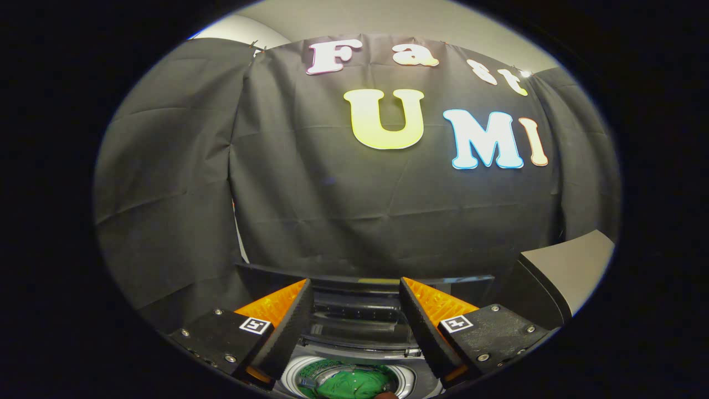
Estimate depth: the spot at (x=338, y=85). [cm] 59
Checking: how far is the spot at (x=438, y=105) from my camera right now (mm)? 593
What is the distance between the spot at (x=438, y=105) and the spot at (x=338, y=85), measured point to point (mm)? 430
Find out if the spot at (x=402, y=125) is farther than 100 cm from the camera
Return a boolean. false
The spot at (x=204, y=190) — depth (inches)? 17
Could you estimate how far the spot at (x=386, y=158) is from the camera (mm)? 647
